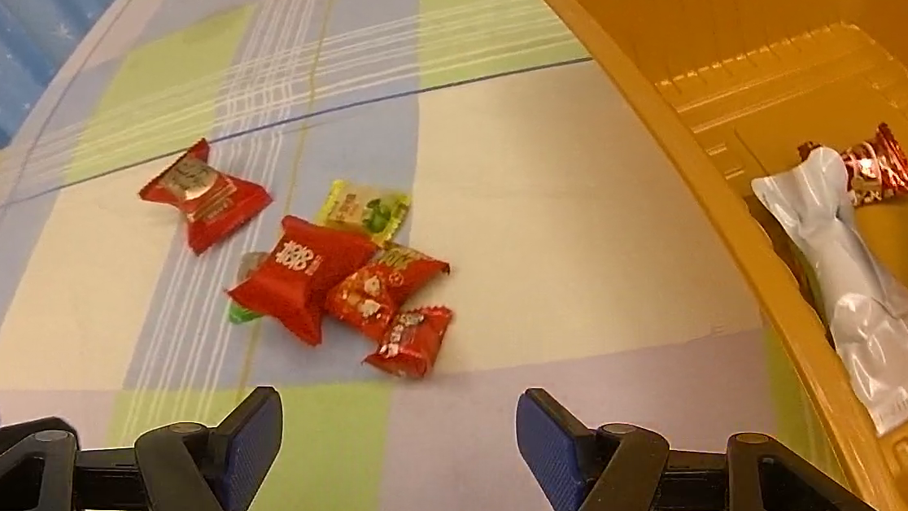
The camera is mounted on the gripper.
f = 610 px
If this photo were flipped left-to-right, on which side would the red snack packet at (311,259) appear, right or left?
right
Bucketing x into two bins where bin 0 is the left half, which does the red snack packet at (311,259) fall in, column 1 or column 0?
column 0
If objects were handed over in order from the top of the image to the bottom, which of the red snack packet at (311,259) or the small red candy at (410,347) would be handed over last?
the small red candy
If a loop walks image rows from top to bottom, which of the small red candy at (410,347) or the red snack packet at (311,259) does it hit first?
the red snack packet
